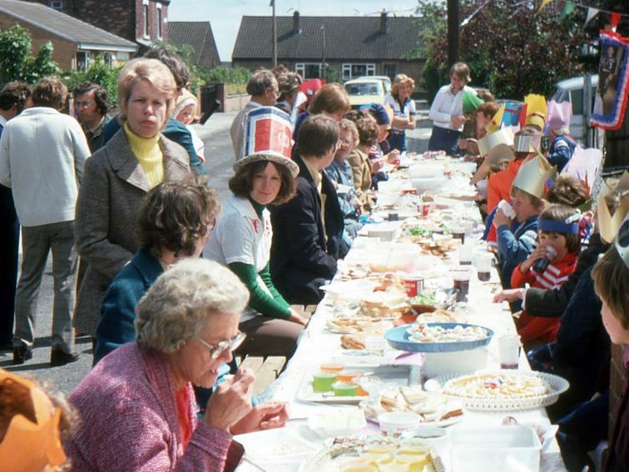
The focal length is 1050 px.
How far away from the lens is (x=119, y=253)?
4.89m

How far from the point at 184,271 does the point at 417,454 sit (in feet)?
2.93

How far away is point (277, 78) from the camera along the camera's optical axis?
11679 millimetres

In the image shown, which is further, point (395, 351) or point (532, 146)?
point (532, 146)

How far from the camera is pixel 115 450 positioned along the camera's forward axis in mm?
2890

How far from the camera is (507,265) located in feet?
23.5

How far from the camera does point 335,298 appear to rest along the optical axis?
18.6 feet

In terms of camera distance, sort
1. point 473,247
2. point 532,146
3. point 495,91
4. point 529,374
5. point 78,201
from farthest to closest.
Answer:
point 495,91, point 532,146, point 473,247, point 78,201, point 529,374

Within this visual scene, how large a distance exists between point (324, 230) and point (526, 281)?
1.70m

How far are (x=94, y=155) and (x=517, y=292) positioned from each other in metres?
2.28

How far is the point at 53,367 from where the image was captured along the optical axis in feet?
24.0

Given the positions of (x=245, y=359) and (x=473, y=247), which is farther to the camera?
(x=473, y=247)

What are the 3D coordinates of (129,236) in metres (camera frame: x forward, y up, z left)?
(5.01, 0.00, 0.88)

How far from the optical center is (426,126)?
37478mm

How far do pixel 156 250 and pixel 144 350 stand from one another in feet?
2.86

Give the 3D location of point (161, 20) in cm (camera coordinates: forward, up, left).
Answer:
(6516, 1331, 942)

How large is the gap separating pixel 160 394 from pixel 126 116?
235 cm

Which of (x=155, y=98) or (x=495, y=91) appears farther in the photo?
(x=495, y=91)

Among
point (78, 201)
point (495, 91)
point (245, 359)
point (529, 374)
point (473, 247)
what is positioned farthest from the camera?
point (495, 91)

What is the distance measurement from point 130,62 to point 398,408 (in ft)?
8.59

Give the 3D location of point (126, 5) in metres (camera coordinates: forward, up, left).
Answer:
(57.87, 12.63, 10.32)

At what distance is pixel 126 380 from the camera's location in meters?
2.98

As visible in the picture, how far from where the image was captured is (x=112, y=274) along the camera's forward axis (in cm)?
486
